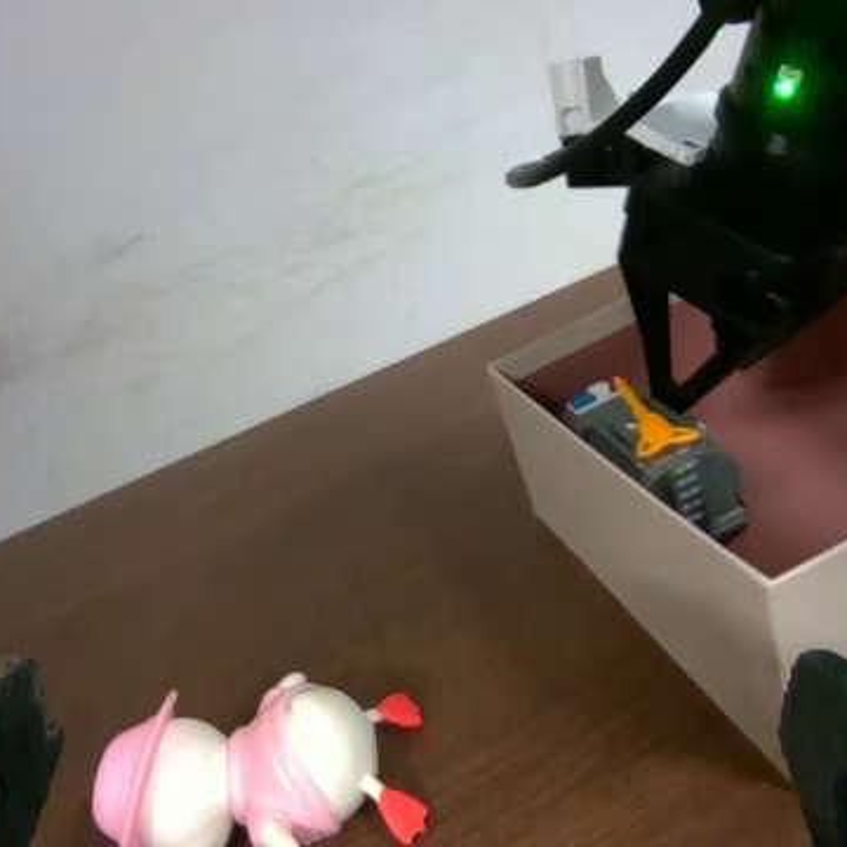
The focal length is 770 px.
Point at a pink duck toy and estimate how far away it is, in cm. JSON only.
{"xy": [278, 779], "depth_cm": 26.9}
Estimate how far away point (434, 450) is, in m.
0.504
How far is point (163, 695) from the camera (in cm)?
38.5
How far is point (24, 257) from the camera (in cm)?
53.7
